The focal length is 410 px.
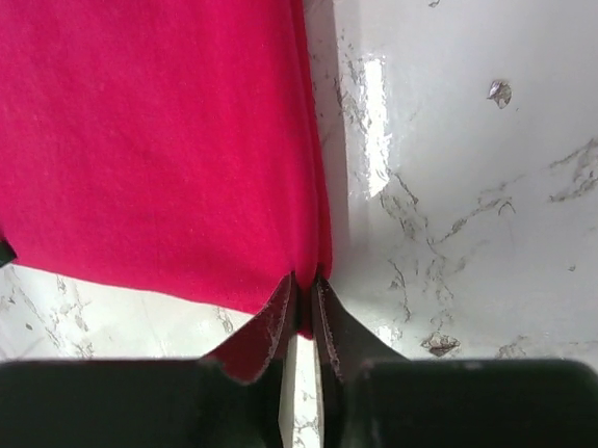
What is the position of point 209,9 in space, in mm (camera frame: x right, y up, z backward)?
(-26, 63, -121)

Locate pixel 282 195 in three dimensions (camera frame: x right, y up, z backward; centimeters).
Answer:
(-0.5, 0.9, -13.5)

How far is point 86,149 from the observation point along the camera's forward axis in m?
0.178

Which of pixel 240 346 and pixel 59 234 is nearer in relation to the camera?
pixel 240 346

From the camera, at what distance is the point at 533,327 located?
0.385ft

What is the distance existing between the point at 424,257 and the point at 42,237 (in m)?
0.206

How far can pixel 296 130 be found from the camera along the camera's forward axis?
0.122 metres

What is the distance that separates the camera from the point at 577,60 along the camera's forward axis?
87 millimetres

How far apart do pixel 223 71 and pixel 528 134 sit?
8.9cm

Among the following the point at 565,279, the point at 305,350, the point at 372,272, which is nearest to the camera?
the point at 565,279

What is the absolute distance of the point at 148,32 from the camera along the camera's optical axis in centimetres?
13.7

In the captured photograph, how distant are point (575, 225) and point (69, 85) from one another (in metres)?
0.185

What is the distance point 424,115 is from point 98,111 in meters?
0.129

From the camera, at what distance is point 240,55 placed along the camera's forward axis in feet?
0.397

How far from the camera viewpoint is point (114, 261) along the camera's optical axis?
0.664ft

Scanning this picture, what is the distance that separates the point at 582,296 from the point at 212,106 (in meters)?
0.124

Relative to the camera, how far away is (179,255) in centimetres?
17.7

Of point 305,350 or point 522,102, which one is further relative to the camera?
point 305,350

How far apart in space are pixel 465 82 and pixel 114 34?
0.119 m

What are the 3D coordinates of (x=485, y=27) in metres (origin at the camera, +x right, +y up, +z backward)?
(0.044, 0.046, -0.094)

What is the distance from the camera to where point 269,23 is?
4.42 inches

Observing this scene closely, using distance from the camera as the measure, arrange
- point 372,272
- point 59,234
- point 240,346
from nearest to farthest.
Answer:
point 240,346 → point 372,272 → point 59,234

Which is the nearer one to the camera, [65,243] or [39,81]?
[39,81]
